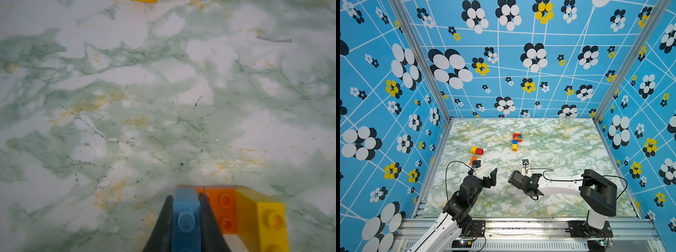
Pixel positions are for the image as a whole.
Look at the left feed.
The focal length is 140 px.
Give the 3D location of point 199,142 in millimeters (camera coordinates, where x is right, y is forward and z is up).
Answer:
(31, 134, -15)

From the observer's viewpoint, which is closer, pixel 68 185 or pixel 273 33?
pixel 68 185

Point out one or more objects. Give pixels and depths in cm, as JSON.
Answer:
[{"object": "yellow brick", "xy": [271, 222], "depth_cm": 7.4}, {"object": "orange brick", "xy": [222, 209], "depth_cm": 10.7}, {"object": "pale blue brick", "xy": [186, 217], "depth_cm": 7.0}, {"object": "small grey scrap", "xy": [274, 40], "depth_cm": 15.4}]

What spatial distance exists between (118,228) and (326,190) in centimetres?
19.0

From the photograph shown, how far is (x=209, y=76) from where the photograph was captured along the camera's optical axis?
0.148 m

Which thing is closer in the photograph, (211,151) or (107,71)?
(211,151)

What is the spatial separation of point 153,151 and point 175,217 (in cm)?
6.7

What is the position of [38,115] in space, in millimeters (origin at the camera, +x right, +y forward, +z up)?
(-125, 148, 10)

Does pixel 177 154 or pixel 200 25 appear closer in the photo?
pixel 177 154

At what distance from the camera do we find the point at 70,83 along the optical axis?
154 mm

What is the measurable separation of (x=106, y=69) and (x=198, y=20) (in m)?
0.119

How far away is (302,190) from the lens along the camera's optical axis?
12.0cm

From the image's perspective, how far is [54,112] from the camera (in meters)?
0.148

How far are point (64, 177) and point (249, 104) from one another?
18.9cm

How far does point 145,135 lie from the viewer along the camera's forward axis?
0.138 meters

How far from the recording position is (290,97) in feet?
0.455

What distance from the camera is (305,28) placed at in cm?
15.6

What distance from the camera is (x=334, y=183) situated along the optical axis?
120mm
